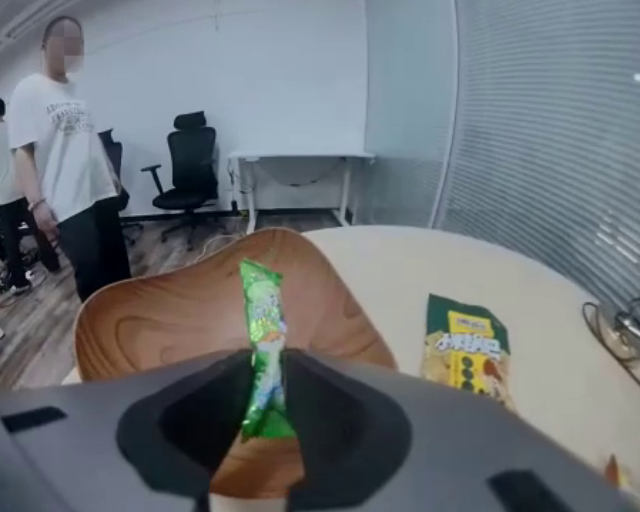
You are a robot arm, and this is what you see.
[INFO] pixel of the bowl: column 167, row 315
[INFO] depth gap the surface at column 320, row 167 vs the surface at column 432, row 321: 1.64 meters.
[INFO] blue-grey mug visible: No.
